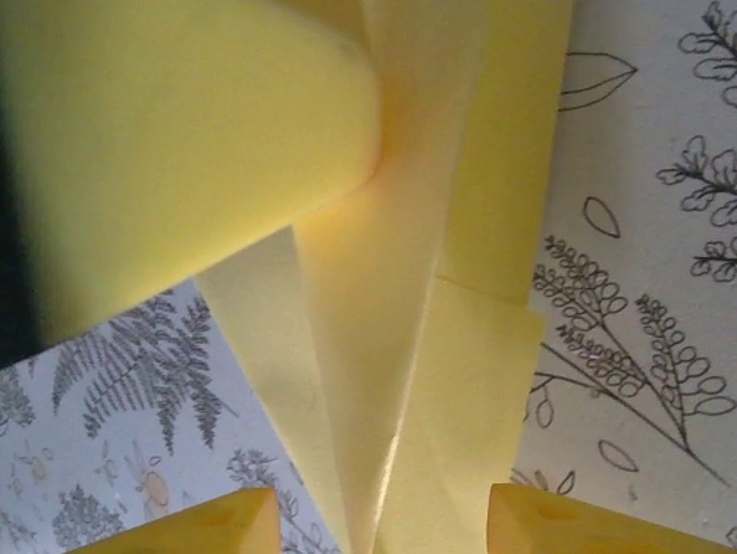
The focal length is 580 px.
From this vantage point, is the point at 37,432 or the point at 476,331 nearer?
the point at 476,331

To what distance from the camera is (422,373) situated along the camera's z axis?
0.321ft

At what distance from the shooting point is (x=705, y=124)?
0.243 feet

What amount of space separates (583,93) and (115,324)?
141mm

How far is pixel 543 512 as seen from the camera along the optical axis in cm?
7.8

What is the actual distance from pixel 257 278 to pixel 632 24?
3.38 inches

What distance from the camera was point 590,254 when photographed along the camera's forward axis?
3.35 inches

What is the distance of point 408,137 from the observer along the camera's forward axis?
0.289ft

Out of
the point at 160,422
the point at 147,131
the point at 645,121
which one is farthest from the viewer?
the point at 160,422

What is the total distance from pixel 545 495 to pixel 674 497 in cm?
2.0

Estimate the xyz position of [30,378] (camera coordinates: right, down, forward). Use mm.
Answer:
(-124, 37, 208)

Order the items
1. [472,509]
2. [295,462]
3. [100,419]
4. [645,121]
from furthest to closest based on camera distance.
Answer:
1. [100,419]
2. [295,462]
3. [472,509]
4. [645,121]

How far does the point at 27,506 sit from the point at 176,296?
0.500 ft

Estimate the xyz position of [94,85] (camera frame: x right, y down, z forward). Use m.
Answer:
(-0.021, -0.015, 0.044)

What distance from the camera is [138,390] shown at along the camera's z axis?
6.52 inches

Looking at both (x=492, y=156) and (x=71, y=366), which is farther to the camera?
(x=71, y=366)

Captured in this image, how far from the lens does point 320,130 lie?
60mm

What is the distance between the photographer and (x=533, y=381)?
9.4 centimetres

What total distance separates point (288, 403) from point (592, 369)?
0.068 m

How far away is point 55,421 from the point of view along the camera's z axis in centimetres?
20.2

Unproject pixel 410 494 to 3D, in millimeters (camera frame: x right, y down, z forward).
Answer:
(8, 39, 103)

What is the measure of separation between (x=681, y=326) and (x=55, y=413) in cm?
20.1

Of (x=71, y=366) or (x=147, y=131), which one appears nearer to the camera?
(x=147, y=131)
